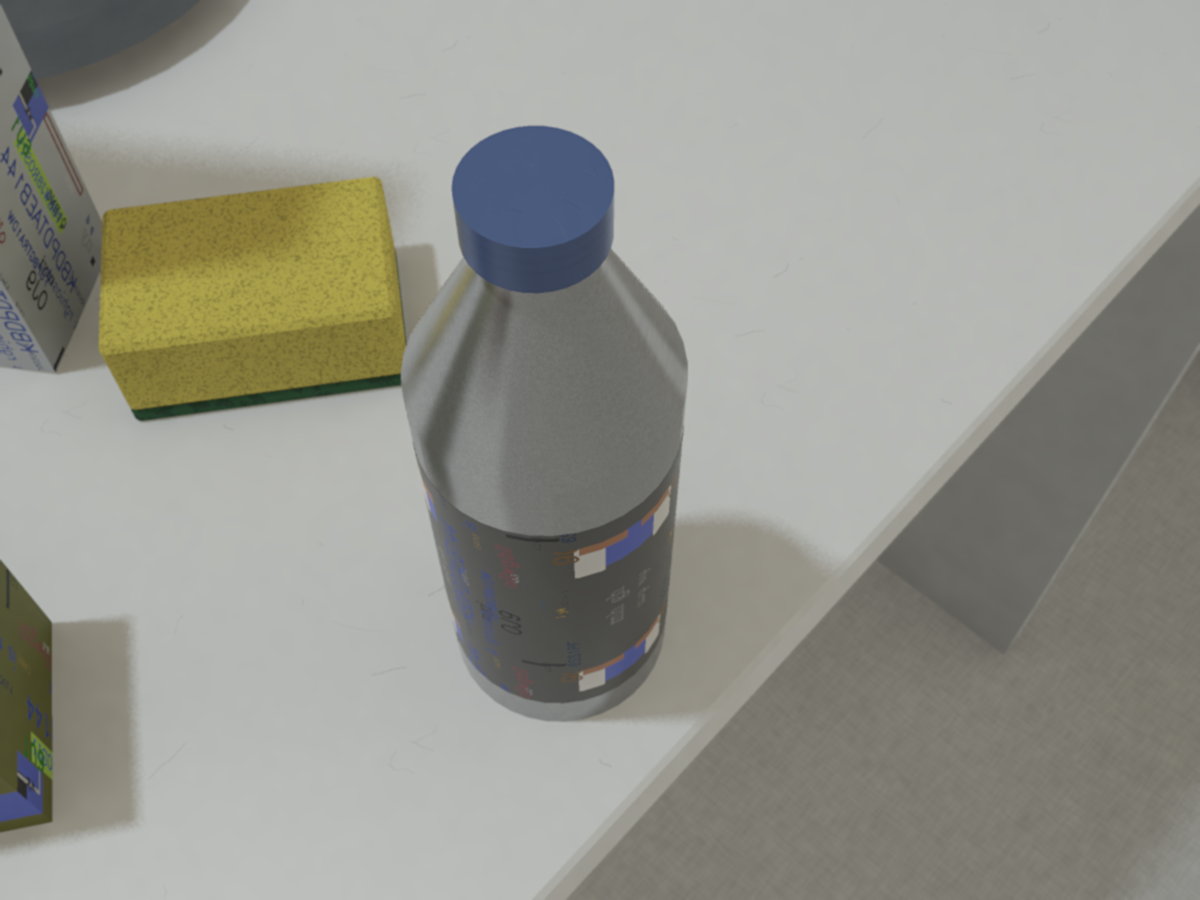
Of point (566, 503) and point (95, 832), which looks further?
point (95, 832)

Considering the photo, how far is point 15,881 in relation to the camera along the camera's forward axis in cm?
37.7

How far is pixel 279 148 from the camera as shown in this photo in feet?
1.705

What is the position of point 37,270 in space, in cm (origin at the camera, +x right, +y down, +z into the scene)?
(-18.1, -5.8, 44.4)

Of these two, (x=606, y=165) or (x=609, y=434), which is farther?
(x=609, y=434)

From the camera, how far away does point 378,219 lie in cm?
44.8

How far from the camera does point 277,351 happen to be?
17.12 inches

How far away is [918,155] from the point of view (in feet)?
1.696

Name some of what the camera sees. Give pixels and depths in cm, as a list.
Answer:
- bottle (548,432): 27.8 cm

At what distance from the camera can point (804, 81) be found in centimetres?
53.8

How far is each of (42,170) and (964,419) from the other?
0.309 metres

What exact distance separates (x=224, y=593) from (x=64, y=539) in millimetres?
56

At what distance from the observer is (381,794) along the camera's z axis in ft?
1.278

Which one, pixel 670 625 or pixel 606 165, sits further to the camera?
pixel 670 625

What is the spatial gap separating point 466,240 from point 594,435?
5.1 cm

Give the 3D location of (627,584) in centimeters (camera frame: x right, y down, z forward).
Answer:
(0.7, 3.3, 33.7)

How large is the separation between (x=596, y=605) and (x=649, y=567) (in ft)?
0.053

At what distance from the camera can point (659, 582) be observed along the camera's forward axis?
35.9cm
